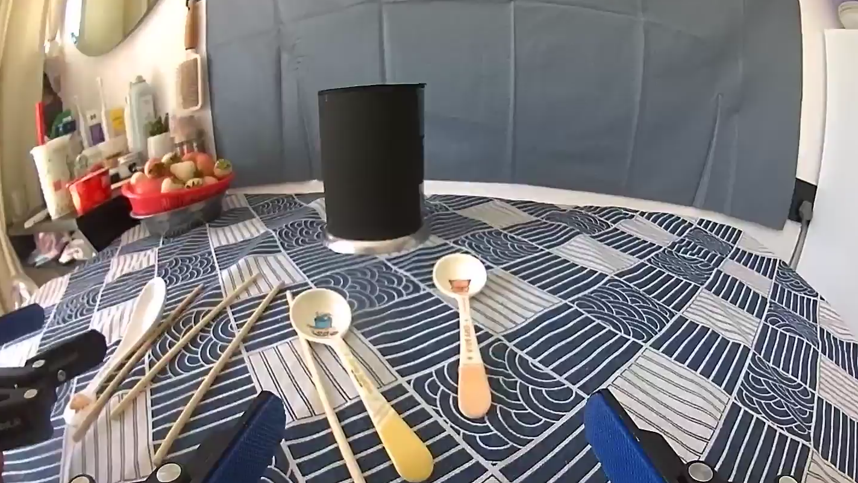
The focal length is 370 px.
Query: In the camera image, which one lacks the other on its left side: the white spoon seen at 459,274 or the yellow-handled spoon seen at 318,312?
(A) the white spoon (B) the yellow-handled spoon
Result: (B)
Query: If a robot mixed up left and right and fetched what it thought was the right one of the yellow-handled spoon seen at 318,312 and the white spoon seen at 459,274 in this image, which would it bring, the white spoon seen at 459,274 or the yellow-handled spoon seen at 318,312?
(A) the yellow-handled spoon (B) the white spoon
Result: (A)
